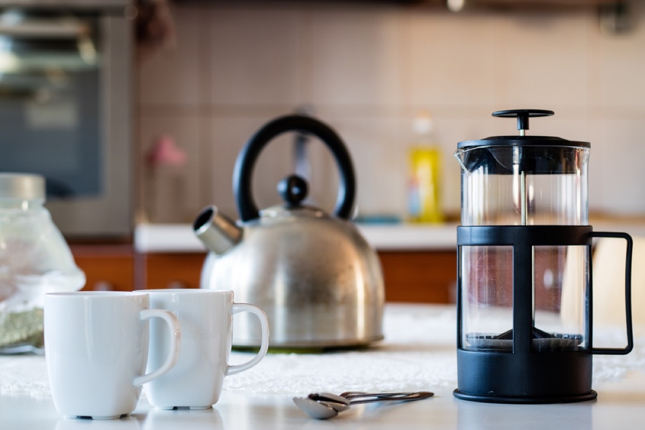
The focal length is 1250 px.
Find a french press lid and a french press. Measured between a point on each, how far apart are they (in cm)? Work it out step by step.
French press lid: pixel (520, 149), depth ≈ 97.2 cm
French press: pixel (525, 269), depth ≈ 94.9 cm
Difference across the image ≈ 9.2 cm
Depth difference = 97.2 - 94.9 = 2.3 cm
Total distance = sqrt(difference across the image^2 + depth difference^2) = sqrt(9.2^2 + 2.3^2) = 9.5 cm
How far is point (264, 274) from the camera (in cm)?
129.4
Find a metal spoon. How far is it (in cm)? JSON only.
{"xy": [345, 400], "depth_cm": 92.3}
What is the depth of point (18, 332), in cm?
127.3
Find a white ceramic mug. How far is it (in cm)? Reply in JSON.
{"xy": [101, 351], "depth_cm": 88.9}
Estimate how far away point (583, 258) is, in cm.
97.9
